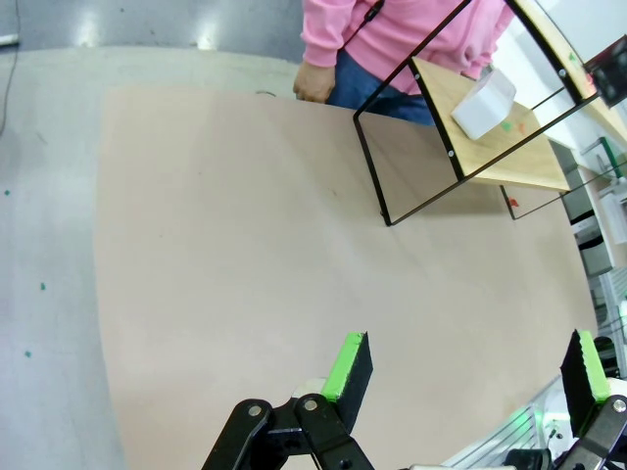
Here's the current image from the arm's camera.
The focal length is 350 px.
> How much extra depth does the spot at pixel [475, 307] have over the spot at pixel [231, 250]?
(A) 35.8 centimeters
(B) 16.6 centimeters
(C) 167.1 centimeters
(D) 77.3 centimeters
B
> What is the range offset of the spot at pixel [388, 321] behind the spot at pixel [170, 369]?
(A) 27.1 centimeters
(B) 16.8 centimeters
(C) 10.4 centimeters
B
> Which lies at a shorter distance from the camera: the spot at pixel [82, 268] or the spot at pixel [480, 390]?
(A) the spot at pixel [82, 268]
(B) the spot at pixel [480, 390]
B
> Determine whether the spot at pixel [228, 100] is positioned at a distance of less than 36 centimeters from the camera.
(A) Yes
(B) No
B
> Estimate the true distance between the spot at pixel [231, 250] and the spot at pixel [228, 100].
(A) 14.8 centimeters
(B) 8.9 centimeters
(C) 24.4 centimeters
C
